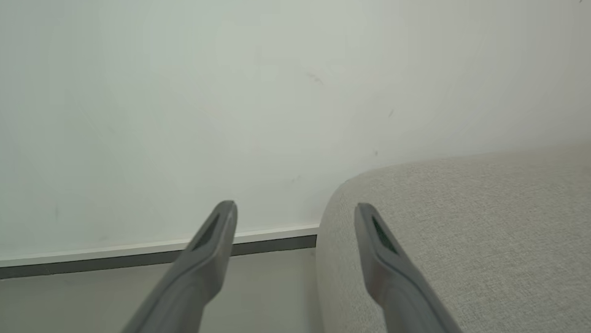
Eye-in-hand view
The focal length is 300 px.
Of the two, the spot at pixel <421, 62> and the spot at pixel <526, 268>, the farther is the spot at pixel <421, 62>.
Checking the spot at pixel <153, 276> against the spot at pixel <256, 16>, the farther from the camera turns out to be the spot at pixel <153, 276>.
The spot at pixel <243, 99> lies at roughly 62 centimeters from the camera.
